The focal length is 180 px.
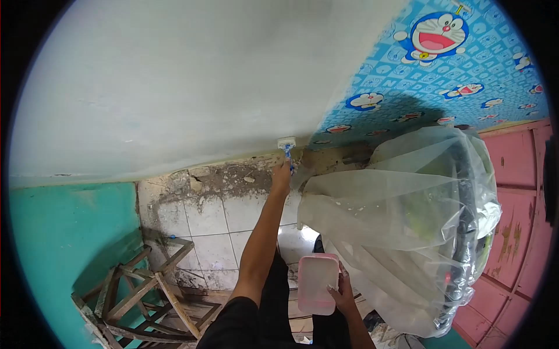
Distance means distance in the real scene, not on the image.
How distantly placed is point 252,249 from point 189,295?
48.53 inches

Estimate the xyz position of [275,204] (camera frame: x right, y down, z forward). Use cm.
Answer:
(-2.3, 6.5, 48.7)

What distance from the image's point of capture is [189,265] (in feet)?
3.672

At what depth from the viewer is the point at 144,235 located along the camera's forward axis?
44.11 inches

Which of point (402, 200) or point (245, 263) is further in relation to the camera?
point (245, 263)

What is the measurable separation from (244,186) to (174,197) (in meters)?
0.554

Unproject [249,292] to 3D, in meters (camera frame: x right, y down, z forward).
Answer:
(-0.076, 0.245, 0.334)

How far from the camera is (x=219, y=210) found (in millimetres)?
1102

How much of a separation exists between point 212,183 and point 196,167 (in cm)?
15.9

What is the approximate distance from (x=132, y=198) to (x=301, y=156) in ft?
4.412

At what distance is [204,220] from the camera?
1109 mm

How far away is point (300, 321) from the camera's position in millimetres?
1125

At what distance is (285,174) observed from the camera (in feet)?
1.714

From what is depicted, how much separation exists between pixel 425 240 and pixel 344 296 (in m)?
0.309

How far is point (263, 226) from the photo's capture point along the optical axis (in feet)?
1.530

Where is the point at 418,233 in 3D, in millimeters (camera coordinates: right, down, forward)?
(197, 76, 199)

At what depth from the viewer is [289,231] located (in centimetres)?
113.6

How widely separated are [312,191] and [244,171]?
47.7 cm

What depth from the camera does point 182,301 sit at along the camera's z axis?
1110 mm
